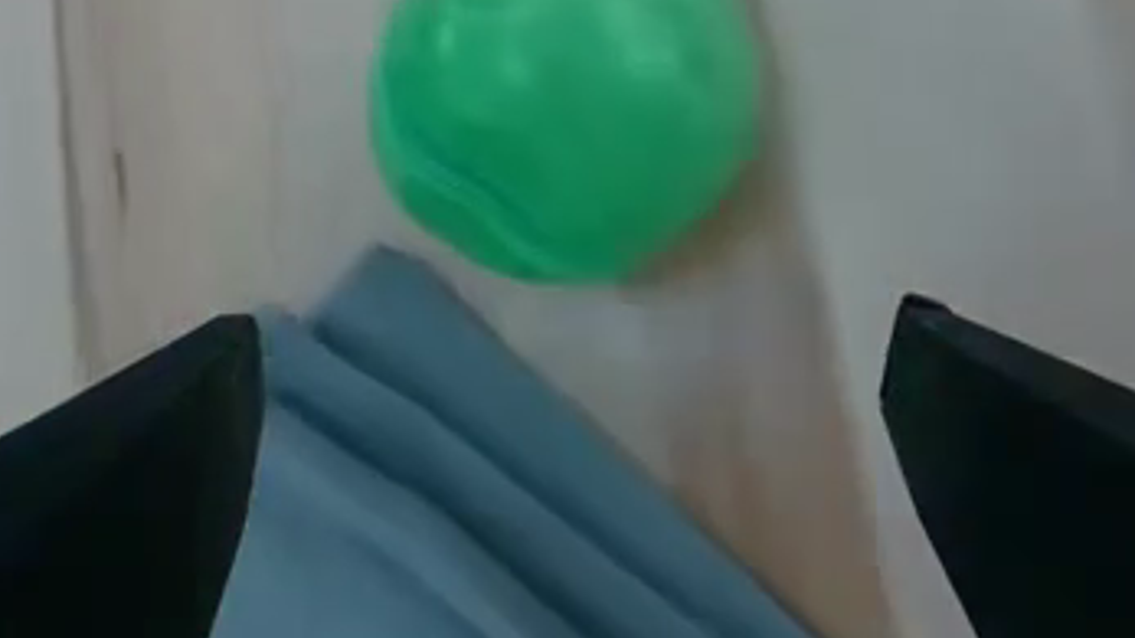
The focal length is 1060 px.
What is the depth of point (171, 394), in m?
0.085
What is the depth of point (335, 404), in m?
0.162
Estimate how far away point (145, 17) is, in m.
0.201
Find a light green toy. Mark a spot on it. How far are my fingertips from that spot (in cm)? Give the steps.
Where the fingertips would meet: at (566, 357), depth ≈ 11.0 cm
Light green toy: at (564, 76), depth ≈ 12.5 cm
Ahead = object depth - fingertip depth = 12.5 - 11.0 = 1.5 cm
Right of the fingertips ≈ 0.1 cm
Down from the fingertips ≈ -3.0 cm
Total distance = √(ahead² + right² + down²) = √(1.5² + 0.1² + (-3.0)²) = 3.4 cm
